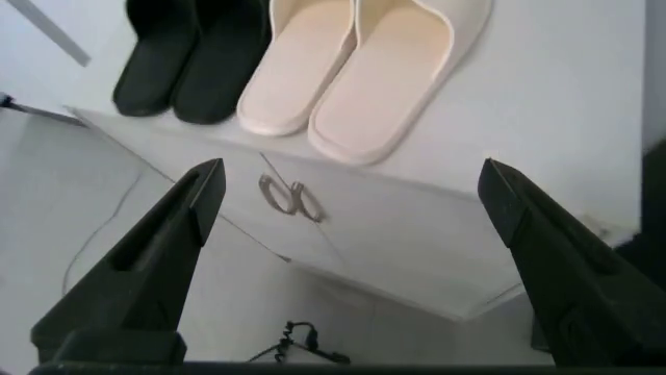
1. If I'm looking through this camera, how far away is the spot at (402,159) (cm)?
31.2 cm.
2. Compute the depth of the spot at (209,124) in camera coordinates. Give it in cm.
35.9 cm.
3. Need to know how much deeper the spot at (385,341) is than the spot at (352,157). Give it in cm.
67.9 cm.
4. Measure the straight-line distance from the spot at (402,159) to the spot at (385,341). Give it in cm.
84.5 cm.
